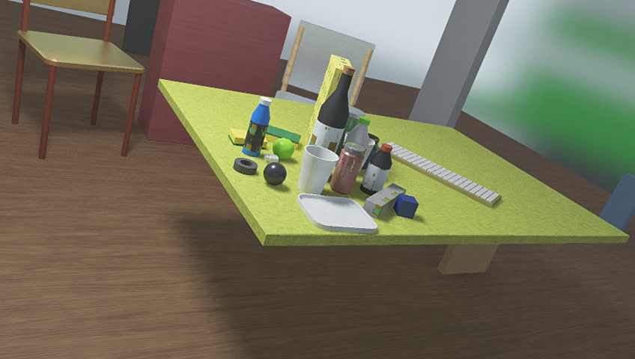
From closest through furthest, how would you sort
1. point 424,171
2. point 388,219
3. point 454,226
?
point 388,219 < point 454,226 < point 424,171

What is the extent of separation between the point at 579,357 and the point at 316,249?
3.965 ft

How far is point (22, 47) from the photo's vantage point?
238.4 cm

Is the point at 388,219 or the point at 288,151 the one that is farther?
the point at 288,151

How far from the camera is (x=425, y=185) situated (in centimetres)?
161.1

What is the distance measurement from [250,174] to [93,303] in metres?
0.746

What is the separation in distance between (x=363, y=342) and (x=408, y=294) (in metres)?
0.459

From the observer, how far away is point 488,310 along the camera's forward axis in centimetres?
232.9

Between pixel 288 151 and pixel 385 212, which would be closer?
pixel 385 212

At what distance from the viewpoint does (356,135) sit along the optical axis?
135.3 centimetres

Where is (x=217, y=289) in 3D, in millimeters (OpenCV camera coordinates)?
(-358, 395, 1858)

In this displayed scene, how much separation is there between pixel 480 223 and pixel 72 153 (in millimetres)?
1900

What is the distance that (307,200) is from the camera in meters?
1.227

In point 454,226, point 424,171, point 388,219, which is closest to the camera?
point 388,219

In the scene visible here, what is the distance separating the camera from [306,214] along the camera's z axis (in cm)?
116.0

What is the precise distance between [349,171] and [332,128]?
118mm

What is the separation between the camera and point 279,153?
140.1 cm

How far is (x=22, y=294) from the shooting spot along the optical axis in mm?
1551

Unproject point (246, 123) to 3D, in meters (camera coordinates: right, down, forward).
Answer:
(-0.219, -0.173, 1.609)

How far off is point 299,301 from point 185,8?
158.6 centimetres

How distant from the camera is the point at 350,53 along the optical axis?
2767mm

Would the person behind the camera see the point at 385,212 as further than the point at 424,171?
No

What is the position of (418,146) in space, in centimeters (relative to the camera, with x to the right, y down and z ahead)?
(39.0, -12.5, 199.8)
